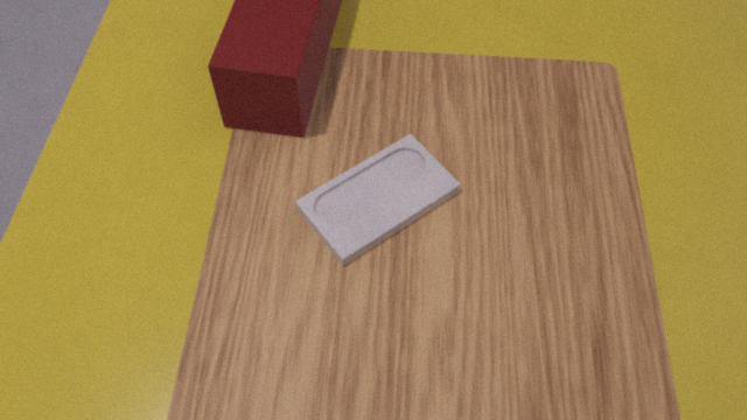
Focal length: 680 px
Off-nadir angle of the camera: 33°
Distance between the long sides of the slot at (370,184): 1.2 inches
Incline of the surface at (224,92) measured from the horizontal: 90°
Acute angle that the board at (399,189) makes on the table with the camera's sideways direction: 37°
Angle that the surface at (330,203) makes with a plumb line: 90°
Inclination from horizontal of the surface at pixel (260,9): 0°
